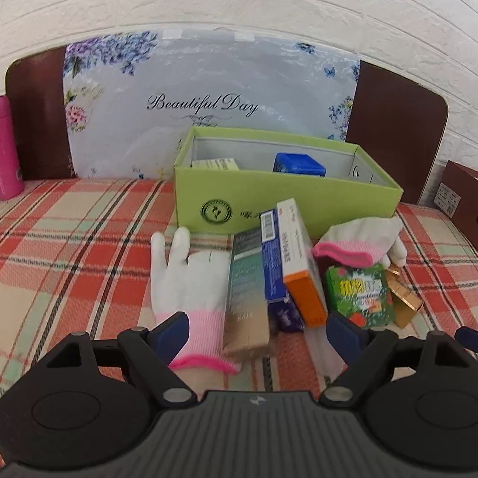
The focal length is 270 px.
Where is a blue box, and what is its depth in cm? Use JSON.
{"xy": [299, 163], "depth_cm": 33.5}
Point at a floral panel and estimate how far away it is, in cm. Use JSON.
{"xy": [206, 103], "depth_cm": 36.6}
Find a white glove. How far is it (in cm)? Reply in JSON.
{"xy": [187, 279], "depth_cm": 25.4}
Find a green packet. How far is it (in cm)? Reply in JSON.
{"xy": [358, 294], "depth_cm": 24.0}
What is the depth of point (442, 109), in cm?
37.7
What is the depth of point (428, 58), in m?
0.333
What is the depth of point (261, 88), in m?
0.359
